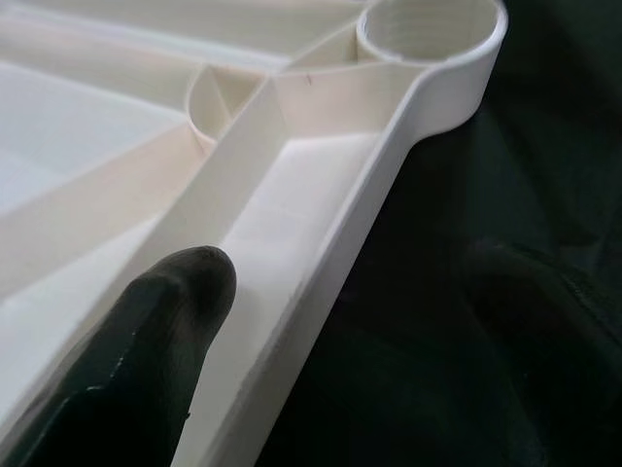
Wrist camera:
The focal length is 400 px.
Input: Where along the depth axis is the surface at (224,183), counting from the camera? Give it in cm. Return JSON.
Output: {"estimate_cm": 14.9}
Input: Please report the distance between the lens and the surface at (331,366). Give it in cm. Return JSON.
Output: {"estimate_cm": 11.9}
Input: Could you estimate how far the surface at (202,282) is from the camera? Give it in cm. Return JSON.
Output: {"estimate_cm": 8.1}
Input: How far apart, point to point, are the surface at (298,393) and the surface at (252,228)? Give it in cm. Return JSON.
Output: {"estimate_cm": 6.2}
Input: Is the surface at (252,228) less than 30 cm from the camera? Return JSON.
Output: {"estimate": true}
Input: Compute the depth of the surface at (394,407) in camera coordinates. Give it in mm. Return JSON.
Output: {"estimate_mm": 109}
